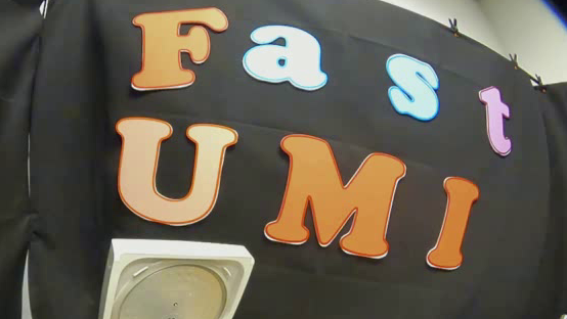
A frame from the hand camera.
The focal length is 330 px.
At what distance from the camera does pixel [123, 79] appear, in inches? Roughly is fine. 33
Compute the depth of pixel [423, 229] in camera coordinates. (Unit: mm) 893
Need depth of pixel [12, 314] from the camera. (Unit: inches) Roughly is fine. 23
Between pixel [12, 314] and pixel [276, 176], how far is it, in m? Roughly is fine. 0.89
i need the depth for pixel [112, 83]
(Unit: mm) 829
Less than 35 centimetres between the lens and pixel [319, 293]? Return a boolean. false
